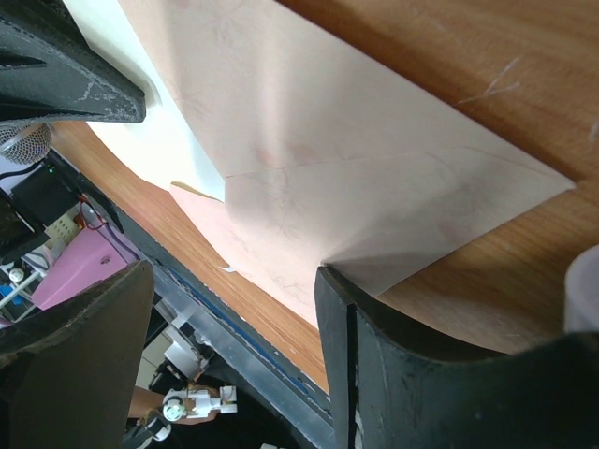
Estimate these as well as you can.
How much do the fingers need to go left or right to get in line with the microphone? Answer: Left by 20 centimetres.
How far must you still advance to be level with the microphone? Answer: Roughly 20 centimetres.
